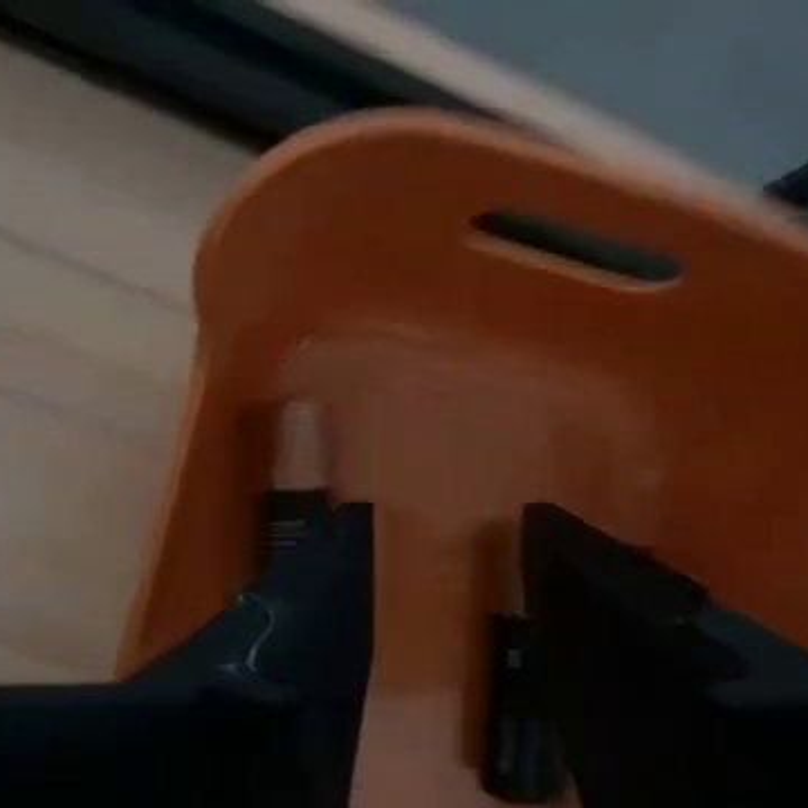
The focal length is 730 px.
Which way is the orange bin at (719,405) from the gripper, left or right?
Right.
Tell me how much farther the gripper must advance to line up with the orange bin. Answer in metres. Roughly is fine.
0.03m.
